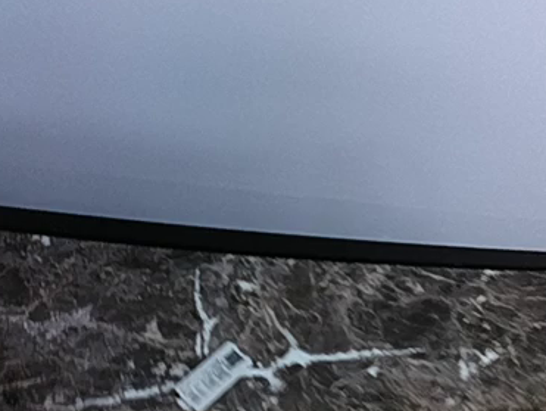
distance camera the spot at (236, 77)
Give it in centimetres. 31.6 cm.
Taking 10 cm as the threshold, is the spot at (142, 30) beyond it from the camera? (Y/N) Y.
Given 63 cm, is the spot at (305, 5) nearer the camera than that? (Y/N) Y.
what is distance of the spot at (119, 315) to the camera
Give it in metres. 0.349 m.
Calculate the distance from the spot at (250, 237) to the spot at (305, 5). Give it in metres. 0.209 m.
